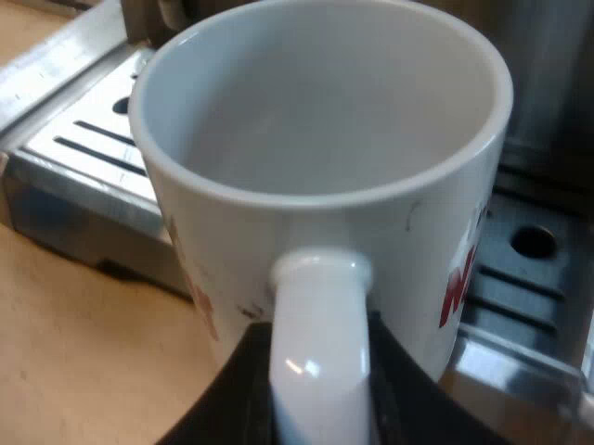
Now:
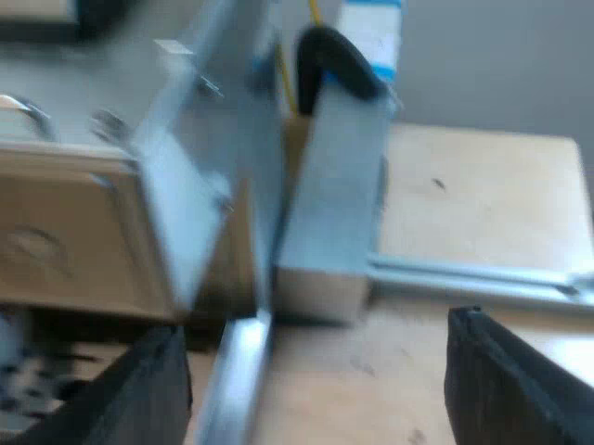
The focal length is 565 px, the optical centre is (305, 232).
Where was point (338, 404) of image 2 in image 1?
out of view
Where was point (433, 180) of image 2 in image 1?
out of view
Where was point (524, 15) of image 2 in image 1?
out of view
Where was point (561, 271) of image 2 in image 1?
out of view
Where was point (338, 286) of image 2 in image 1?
out of view
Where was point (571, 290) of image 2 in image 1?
out of view
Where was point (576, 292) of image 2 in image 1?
out of view
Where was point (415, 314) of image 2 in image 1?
out of view
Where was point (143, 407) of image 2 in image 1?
on the gripper
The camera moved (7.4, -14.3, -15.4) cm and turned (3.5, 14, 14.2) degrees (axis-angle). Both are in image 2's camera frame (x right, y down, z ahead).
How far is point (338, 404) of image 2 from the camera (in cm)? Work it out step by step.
Same point in image 1: out of view, so can't triangulate
Depth by eye ~ 48.8 cm
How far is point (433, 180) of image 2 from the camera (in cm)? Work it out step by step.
Same point in image 1: out of view, so can't triangulate
Depth by eye ~ 70.5 cm
